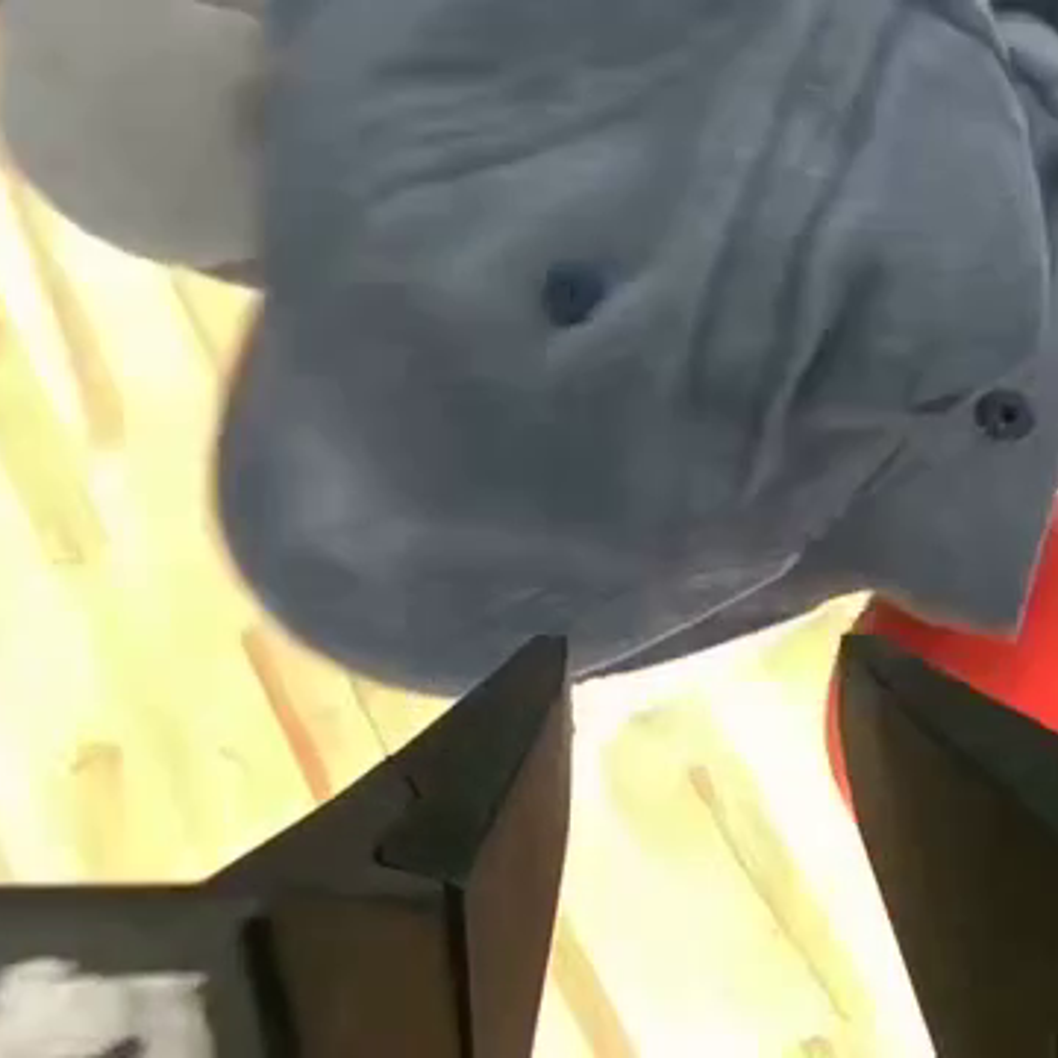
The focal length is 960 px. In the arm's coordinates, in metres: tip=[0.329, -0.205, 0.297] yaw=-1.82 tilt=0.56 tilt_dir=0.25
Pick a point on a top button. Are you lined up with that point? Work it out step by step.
Top button: pixel (1003, 409)
Where the gripper would land: (873, 656)
Error right in the image ≈ 0.034 m
Error up in the image ≈ 0.040 m
Image right, in the arm's axes = (cos(yaw), sin(yaw)) = (cos(-1.82), sin(-1.82)) = (-0.247, -0.969)
Image up, in the arm's axes = (-sin(yaw), cos(yaw)) = (0.969, -0.247)
Move = error right · image right + error up · image up = 0.034 · (-0.247, -0.969) + 0.040 · (0.969, -0.247) = (0.030, -0.043) m
Target = tip + move = (0.329, -0.205) + (0.030, -0.043) = (0.359, -0.248) m
Distance to move = √(0.030² + (-0.043)²) = 0.052 m
Lined up (within 0.02 m)? 0.052 ≥ 0.02, so no
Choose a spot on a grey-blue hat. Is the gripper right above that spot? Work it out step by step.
Grey-blue hat: pixel (545, 174)
Where the gripper would land: (873, 656)
Error right in the image ≈ -0.032 m
Error up in the image ≈ 0.076 m
Image right, in the arm's axes = (cos(yaw), sin(yaw)) = (cos(-1.82), sin(-1.82)) = (-0.247, -0.969)
Image up, in the arm's axes = (-sin(yaw), cos(yaw)) = (0.969, -0.247)
Move = error right · image right + error up · image up = -0.032 · (-0.247, -0.969) + 0.076 · (0.969, -0.247) = (0.082, 0.012) m
Target = tip + move = (0.329, -0.205) + (0.082, 0.012) = (0.411, -0.193) m
Distance to move = √(0.082² + 0.012²) = 0.083 m
Lined up (within 0.02 m)? 0.083 ≥ 0.02, so no
